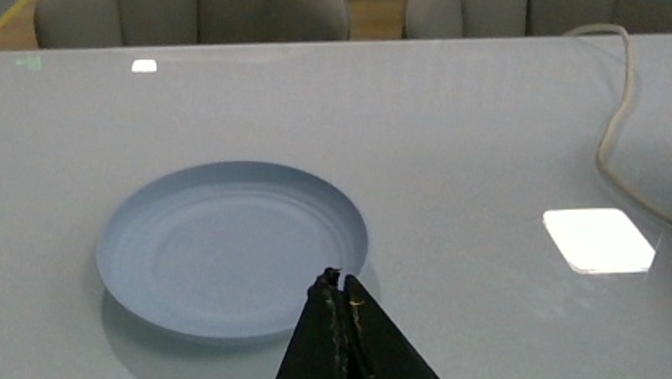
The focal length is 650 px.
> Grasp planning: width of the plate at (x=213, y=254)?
19.3 centimeters
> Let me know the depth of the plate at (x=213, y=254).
48.5 centimeters
